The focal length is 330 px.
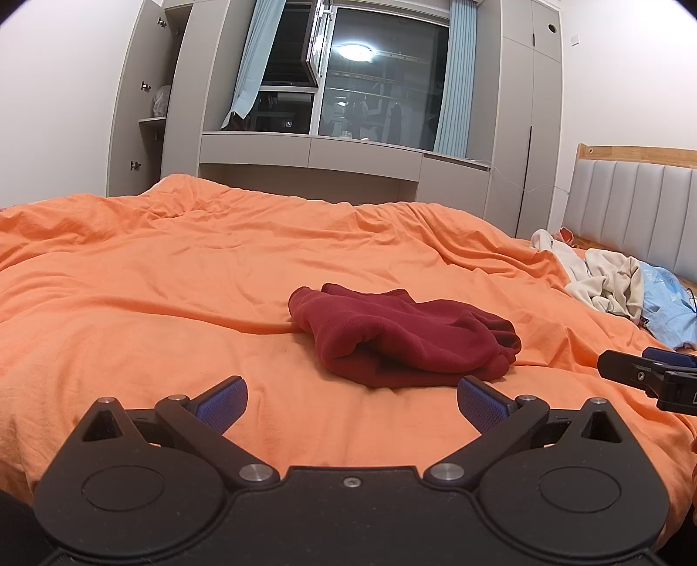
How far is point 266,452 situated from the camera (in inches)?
6.48

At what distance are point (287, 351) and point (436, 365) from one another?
0.133 meters

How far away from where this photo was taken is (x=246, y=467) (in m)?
0.063

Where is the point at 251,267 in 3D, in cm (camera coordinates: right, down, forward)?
(-21.3, -7.1, 65.1)

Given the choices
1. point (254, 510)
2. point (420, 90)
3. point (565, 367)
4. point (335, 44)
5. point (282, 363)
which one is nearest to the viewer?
point (254, 510)

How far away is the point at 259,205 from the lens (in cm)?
115.4

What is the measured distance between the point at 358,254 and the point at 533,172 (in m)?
1.721

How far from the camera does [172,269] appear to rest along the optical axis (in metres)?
0.553

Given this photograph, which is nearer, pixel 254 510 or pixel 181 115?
pixel 254 510

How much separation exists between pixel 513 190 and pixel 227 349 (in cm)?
213.1

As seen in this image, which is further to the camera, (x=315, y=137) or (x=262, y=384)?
(x=315, y=137)

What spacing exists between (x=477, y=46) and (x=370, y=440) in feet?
9.267

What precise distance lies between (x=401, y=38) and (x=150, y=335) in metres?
3.048

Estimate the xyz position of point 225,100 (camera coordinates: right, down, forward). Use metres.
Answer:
(-0.873, -1.364, 1.778)

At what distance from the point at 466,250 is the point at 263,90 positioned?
2136 millimetres

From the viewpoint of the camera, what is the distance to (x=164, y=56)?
150.3cm

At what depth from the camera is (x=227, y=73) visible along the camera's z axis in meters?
1.681

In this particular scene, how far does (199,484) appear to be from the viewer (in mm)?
53

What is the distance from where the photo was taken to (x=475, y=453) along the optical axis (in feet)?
0.220

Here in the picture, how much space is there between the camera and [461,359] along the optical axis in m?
0.280

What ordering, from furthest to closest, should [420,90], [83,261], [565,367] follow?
[420,90] → [83,261] → [565,367]

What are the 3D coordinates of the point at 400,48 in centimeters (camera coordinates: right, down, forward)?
(40.4, -220.1, 217.8)

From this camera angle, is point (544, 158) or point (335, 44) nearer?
point (544, 158)
